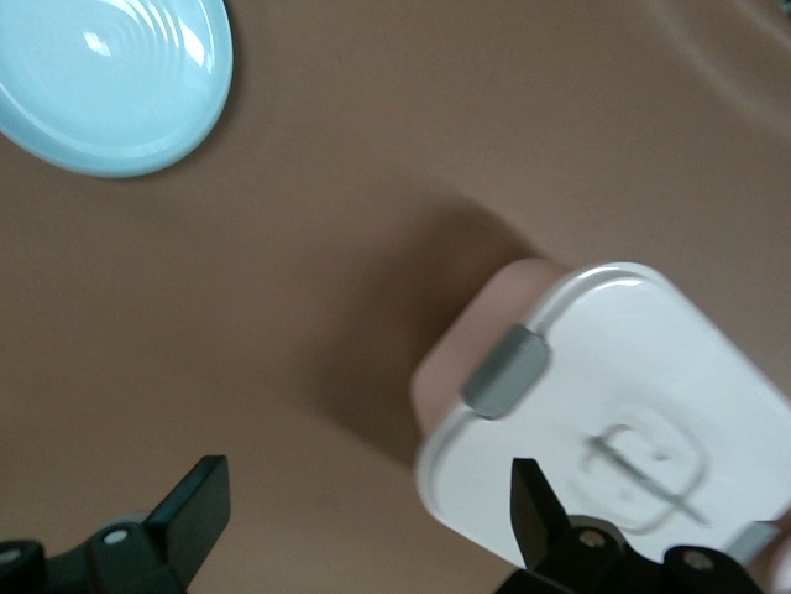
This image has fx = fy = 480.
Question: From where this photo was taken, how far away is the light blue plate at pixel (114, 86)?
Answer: ~350 millimeters

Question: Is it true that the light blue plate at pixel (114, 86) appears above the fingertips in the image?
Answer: yes

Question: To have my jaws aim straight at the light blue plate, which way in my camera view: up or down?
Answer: up

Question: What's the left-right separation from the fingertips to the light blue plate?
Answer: 201 millimeters to the left

